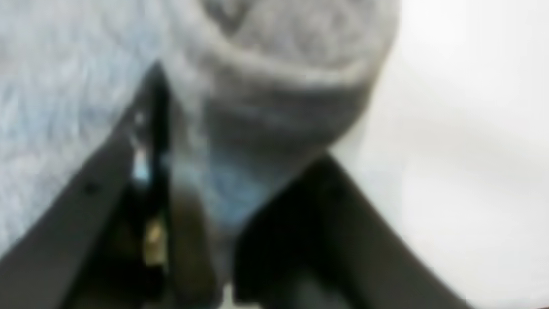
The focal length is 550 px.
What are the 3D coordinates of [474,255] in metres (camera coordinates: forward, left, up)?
(0.281, -0.096, -0.049)

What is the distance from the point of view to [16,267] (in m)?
0.066

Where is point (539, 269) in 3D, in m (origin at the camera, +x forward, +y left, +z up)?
(0.285, -0.128, -0.056)

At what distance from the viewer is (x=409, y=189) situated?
27.1 cm

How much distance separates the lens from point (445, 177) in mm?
271

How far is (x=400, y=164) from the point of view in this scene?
0.268 m

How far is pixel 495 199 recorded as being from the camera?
275mm

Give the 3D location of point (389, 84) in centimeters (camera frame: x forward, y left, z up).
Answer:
(25.8, -5.1, 3.2)

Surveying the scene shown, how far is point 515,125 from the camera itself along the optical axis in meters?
0.266

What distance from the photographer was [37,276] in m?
0.064

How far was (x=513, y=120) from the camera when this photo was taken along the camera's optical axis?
0.872 ft

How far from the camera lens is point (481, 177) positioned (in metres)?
0.272
